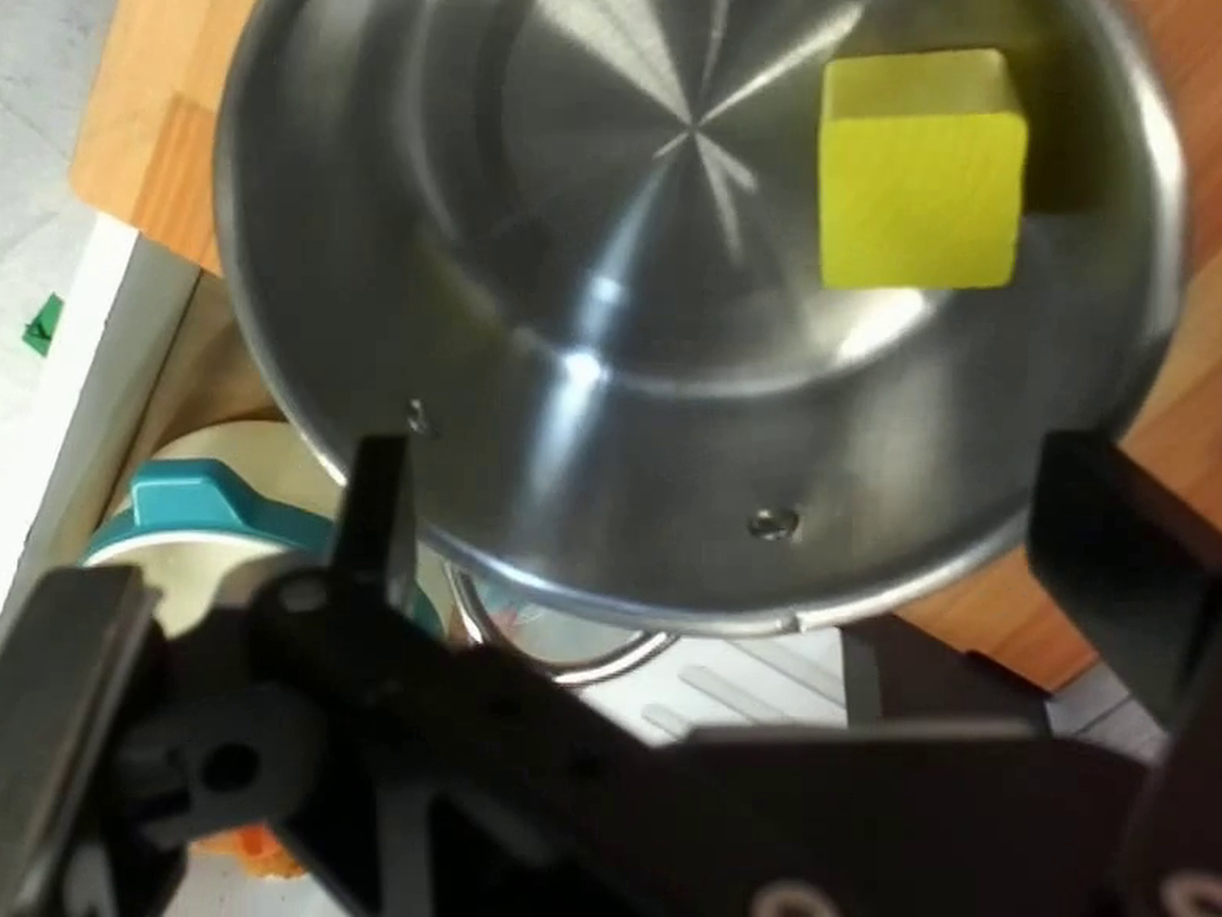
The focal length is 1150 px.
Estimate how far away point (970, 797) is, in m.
0.088
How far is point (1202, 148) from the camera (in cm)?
21.1
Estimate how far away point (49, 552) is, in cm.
37.1
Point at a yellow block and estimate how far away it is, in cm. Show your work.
Pixel: (923, 119)
Endpoints: (820, 169), (1022, 169)
Apparent size = 1022 − 820 = 202 px
Real size ≈ 2.7 cm
Distance from the camera = focal length × real size / apparent size = 1150 × 2.7 / 202 = 15.4 cm
